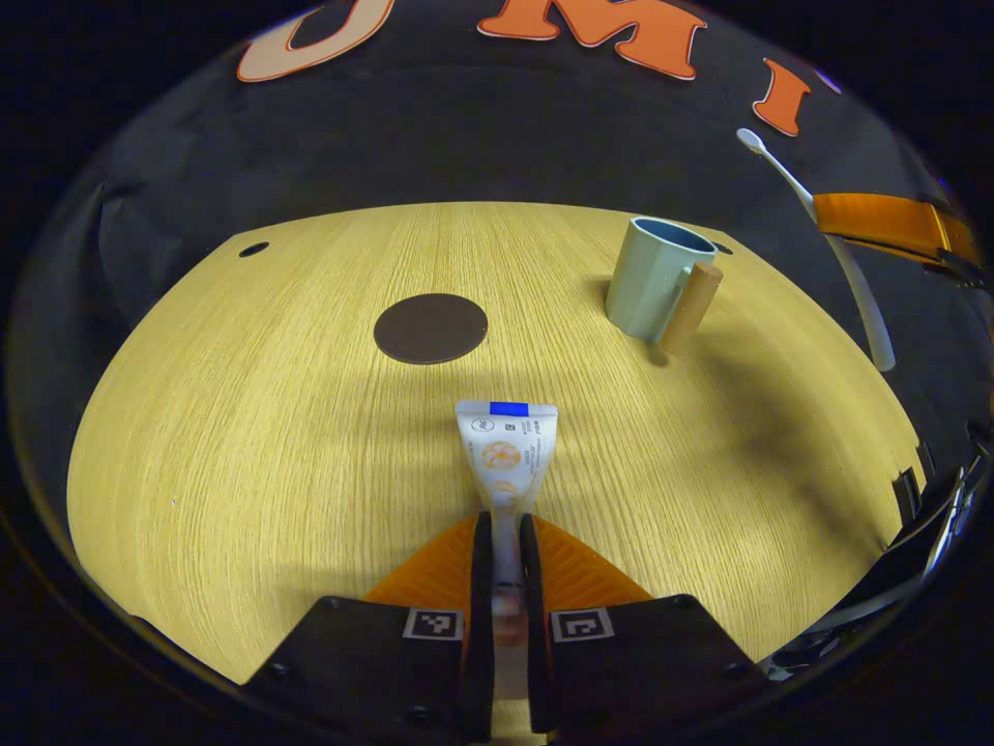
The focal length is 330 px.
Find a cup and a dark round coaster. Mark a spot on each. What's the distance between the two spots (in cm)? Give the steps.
Cup: at (665, 247), depth ≈ 18.0 cm
Dark round coaster: at (430, 327), depth ≈ 24.8 cm
Gap across the image ≈ 16.9 cm
Depth gap = 24.8 - 18.0 = 6.8 cm
Straight-line distance = √(gap across the image² + depth gap²) = √(16.9² + 6.8²) = 18.2 cm
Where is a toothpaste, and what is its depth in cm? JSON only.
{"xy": [508, 428], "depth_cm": 15.3}
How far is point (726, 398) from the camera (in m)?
0.213
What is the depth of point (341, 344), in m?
0.235
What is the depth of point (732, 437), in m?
0.188
